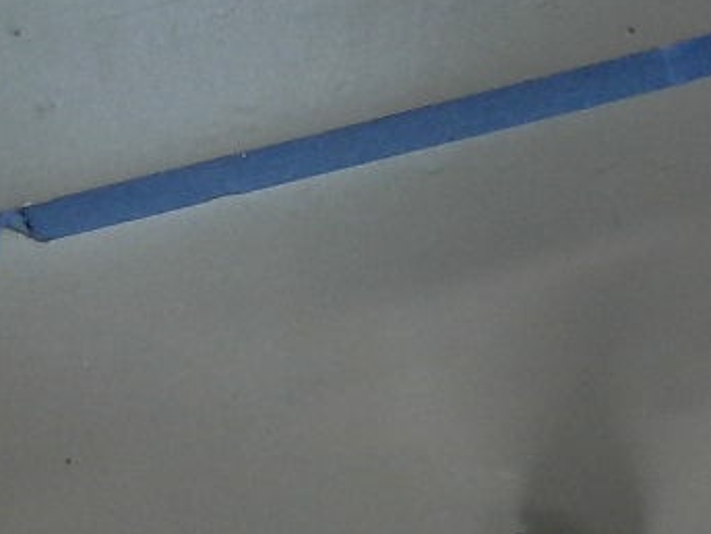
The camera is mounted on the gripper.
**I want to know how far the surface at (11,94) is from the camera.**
approx. 25 cm

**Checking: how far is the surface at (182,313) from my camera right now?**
approx. 23 cm

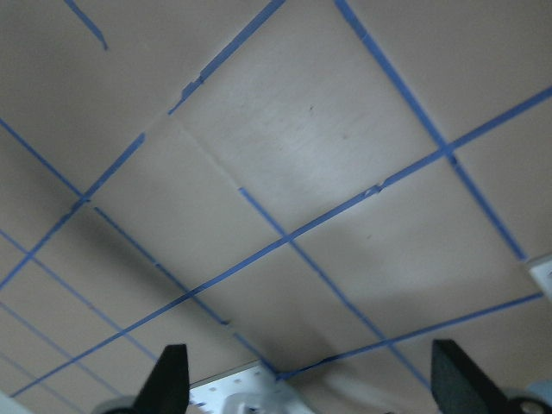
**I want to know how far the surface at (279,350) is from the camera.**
approx. 74 cm

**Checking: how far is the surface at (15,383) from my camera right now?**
approx. 115 cm

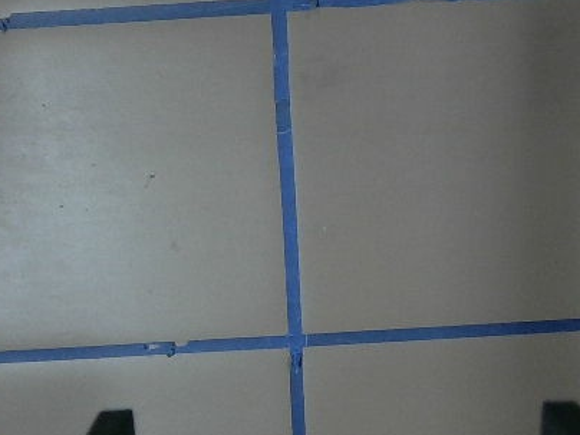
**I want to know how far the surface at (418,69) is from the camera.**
approx. 45 cm

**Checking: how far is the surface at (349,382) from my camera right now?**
approx. 51 cm

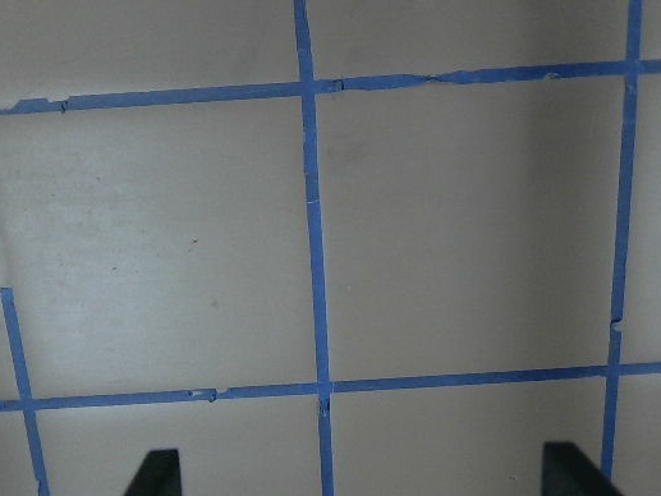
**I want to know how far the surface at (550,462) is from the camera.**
approx. 14 cm

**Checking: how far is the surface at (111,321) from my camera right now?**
approx. 48 cm

